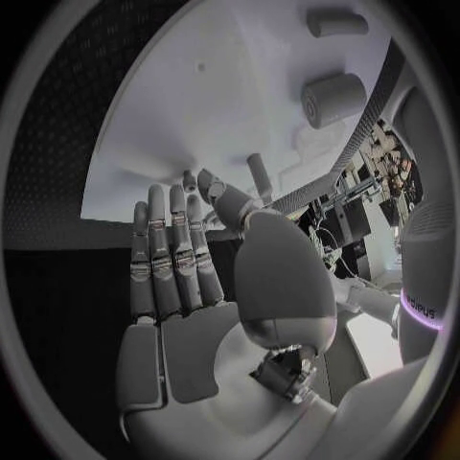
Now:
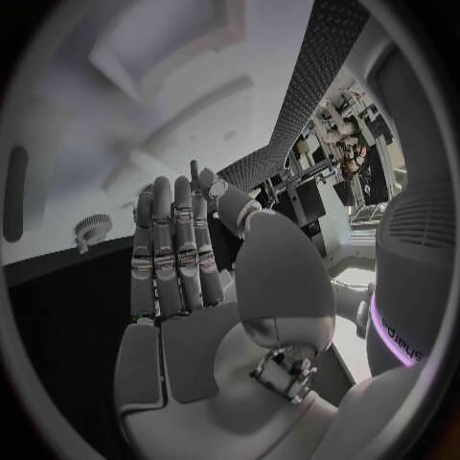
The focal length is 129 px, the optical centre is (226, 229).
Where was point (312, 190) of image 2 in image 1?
[358, 208]
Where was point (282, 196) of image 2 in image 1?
[329, 214]
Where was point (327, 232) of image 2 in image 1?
[372, 255]
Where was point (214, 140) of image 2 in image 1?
[304, 172]
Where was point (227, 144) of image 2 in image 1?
[308, 174]
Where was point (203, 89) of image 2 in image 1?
[313, 153]
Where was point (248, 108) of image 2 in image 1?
[325, 158]
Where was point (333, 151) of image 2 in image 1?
[377, 167]
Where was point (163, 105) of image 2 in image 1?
[297, 158]
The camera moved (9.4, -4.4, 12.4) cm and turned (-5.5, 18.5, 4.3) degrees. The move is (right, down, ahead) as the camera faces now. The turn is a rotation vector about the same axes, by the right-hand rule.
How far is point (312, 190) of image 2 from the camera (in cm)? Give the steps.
Same point in image 1: (358, 208)
Lens distortion: too large to triangulate
Estimated depth: about 106.4 cm
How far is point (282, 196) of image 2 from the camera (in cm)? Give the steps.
Same point in image 1: (329, 214)
Lens distortion: too large to triangulate
Estimated depth: about 121.9 cm
